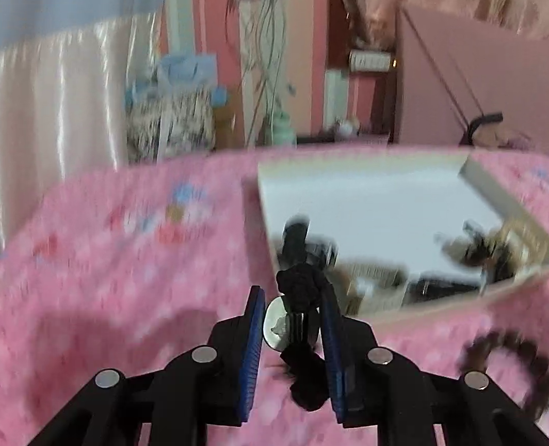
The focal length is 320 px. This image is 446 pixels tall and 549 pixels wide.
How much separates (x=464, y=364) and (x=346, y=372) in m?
0.206

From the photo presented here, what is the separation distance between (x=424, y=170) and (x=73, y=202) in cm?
51.1

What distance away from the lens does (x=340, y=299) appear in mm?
235

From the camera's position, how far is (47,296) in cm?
25.5

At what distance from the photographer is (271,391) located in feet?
0.678

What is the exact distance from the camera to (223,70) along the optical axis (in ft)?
3.234

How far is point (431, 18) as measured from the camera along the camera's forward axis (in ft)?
2.728

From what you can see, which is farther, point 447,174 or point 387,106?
point 387,106

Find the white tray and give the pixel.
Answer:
(394, 211)

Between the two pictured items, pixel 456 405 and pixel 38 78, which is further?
pixel 38 78

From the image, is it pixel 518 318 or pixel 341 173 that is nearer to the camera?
pixel 518 318

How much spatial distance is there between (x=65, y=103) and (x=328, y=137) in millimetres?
906

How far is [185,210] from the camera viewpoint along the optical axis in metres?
0.363

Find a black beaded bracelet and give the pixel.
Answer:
(539, 373)

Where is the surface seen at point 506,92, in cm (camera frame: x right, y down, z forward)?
(92.8, -52.8, 95.1)

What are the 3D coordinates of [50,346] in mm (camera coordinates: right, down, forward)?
(-198, 108, 213)

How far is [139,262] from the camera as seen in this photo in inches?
11.76

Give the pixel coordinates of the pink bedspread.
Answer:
[111, 291]

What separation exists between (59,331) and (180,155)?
1.693 ft

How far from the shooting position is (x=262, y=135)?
3.677ft
